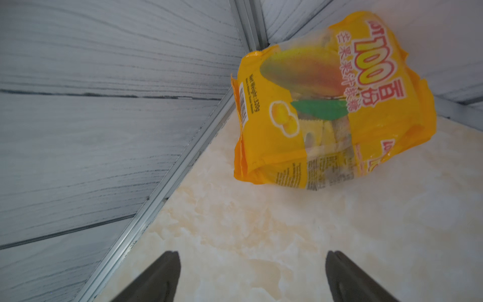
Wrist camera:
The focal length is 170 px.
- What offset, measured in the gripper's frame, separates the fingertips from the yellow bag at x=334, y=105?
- 78 mm to the right, 61 mm up, 93 mm forward.
